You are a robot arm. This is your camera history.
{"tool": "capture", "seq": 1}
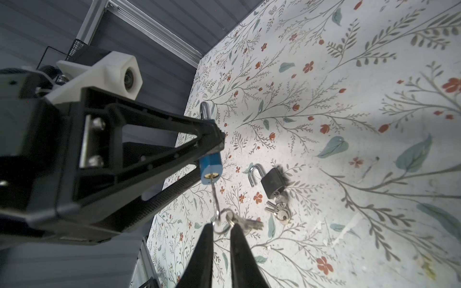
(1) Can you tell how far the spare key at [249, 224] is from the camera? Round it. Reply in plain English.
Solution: Seen from the camera, the spare key at [249, 224] lies at a depth of 0.23 m.
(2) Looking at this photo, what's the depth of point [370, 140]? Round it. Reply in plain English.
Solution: In camera coordinates, point [370, 140] has a depth of 0.16 m.
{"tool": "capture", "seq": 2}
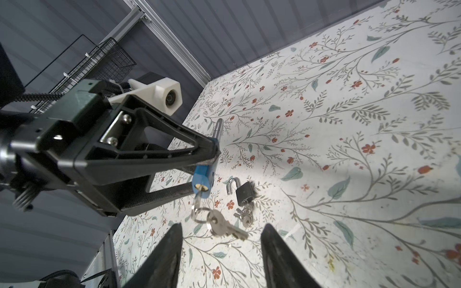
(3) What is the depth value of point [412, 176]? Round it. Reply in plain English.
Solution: Along the camera's viewing axis, point [412, 176] is 0.16 m out.
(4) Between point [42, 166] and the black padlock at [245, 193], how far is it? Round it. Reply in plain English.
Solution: The distance separating the black padlock at [245, 193] and point [42, 166] is roughly 0.24 m.
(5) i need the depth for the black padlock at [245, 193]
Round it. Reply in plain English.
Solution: The estimated depth of the black padlock at [245, 193] from the camera is 0.27 m.
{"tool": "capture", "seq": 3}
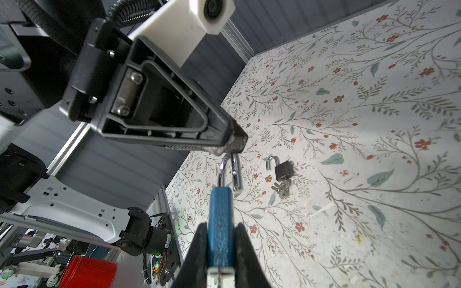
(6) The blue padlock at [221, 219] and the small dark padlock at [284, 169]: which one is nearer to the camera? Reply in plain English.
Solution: Of the blue padlock at [221, 219] and the small dark padlock at [284, 169], the lower depth value goes to the blue padlock.
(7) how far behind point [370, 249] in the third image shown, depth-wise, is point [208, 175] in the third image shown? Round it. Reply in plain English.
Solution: Relative to the camera, point [208, 175] in the third image shown is deeper than point [370, 249] in the third image shown by 0.33 m.
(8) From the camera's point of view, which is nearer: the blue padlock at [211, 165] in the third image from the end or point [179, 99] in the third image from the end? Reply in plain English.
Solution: Looking at the blue padlock at [211, 165] in the third image from the end and point [179, 99] in the third image from the end, what sits nearer the lens is the blue padlock at [211, 165] in the third image from the end.
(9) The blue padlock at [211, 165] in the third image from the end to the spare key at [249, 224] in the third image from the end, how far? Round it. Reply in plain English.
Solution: The direct distance between the blue padlock at [211, 165] in the third image from the end and the spare key at [249, 224] in the third image from the end works out to 0.17 m.
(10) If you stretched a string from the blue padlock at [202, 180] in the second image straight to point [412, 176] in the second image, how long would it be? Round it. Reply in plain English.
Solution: A string stretched from the blue padlock at [202, 180] in the second image to point [412, 176] in the second image would measure 0.21 m.
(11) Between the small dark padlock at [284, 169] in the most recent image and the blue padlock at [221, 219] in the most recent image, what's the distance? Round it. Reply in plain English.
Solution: A string stretched from the small dark padlock at [284, 169] in the most recent image to the blue padlock at [221, 219] in the most recent image would measure 0.26 m.
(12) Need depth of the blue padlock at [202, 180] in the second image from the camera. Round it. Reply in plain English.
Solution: Along the camera's viewing axis, the blue padlock at [202, 180] in the second image is 0.12 m out.
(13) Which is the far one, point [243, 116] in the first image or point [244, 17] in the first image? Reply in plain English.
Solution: Looking at point [243, 116] in the first image and point [244, 17] in the first image, the one further back is point [244, 17] in the first image.
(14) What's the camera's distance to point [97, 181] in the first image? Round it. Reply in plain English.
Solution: Relative to the camera, point [97, 181] in the first image sits at a depth of 0.07 m.
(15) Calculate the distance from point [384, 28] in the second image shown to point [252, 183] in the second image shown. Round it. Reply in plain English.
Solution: Taking depth into account, point [384, 28] in the second image shown and point [252, 183] in the second image shown are 0.34 m apart.
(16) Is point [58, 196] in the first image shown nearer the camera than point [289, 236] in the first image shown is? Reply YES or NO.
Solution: YES
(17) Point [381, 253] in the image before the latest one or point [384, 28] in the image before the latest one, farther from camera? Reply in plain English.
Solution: Of the pair point [381, 253] in the image before the latest one and point [384, 28] in the image before the latest one, the one farther out is point [384, 28] in the image before the latest one.
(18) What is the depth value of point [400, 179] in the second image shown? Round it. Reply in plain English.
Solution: The depth of point [400, 179] in the second image shown is 0.17 m.
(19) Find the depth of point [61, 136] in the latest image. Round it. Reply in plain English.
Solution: From where the picture was taken, point [61, 136] in the latest image is about 0.57 m away.
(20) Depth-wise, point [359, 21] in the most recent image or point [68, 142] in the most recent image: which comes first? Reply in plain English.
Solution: Depth-wise, of point [359, 21] in the most recent image and point [68, 142] in the most recent image, the nearer is point [359, 21] in the most recent image.
